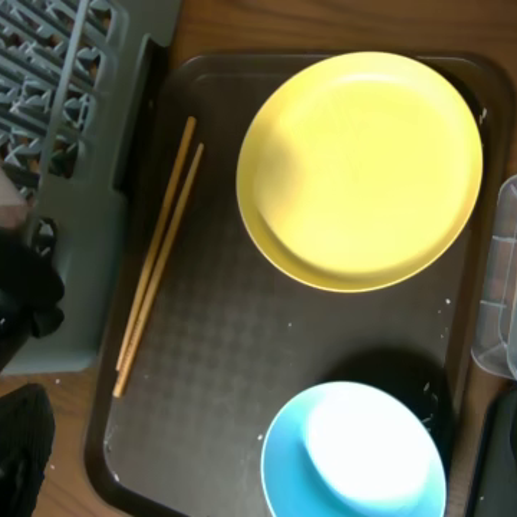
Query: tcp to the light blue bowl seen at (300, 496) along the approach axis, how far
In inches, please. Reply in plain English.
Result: Depth-wise, along the approach, the light blue bowl seen at (300, 496) lies in front of the fingers by 6.4 in.
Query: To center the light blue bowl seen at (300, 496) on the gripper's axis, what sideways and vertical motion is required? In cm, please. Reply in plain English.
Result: The sideways and vertical offset from the gripper's axis to the light blue bowl seen at (300, 496) is 1.7 cm right and 22.8 cm down.
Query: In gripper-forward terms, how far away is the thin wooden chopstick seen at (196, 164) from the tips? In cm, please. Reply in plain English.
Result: The forward distance from the fingertips along the gripper's pointing direction to the thin wooden chopstick seen at (196, 164) is 34.3 cm.
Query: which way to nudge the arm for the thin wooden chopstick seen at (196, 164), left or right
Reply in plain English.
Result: The side of the gripper that the thin wooden chopstick seen at (196, 164) is on is the left.
